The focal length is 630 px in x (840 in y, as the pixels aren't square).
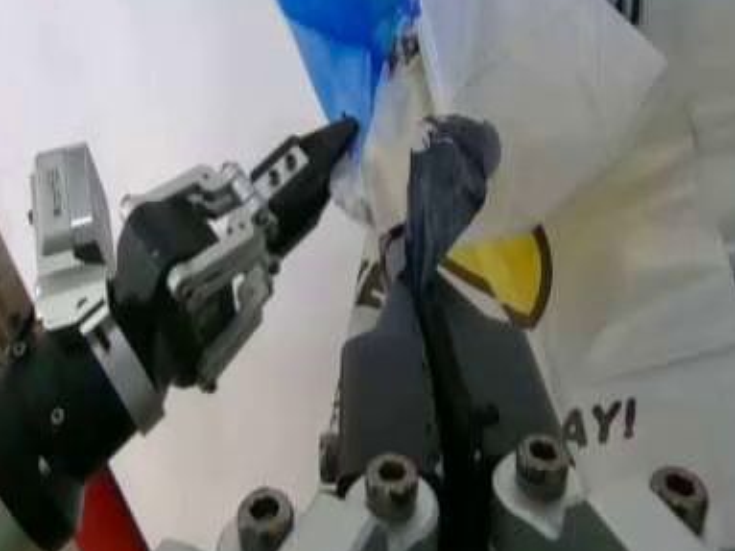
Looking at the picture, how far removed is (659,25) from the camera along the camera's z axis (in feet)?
1.267

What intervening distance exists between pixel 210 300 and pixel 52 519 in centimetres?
8.2

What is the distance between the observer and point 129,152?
67.6 centimetres

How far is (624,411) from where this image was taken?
45.0cm

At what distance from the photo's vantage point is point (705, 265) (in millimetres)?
420

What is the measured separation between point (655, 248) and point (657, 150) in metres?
0.052

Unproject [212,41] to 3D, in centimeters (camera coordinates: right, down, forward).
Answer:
(-14.4, -16.2, 58.0)

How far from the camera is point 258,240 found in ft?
0.749

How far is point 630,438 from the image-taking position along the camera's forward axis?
452 millimetres

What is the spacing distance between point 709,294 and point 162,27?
501 mm

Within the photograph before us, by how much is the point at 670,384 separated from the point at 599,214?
108 mm

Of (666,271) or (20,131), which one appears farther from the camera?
(20,131)

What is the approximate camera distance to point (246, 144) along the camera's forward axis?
0.596m

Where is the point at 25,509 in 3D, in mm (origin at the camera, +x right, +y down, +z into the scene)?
(-119, 61, 212)

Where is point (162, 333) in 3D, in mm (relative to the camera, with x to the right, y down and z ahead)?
(-73, 15, 220)

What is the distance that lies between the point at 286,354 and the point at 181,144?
0.193 meters

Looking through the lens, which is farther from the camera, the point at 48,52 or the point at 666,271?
the point at 48,52

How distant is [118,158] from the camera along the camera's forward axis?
68.7cm

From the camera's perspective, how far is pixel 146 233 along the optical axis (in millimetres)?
212

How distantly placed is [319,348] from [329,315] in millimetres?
33
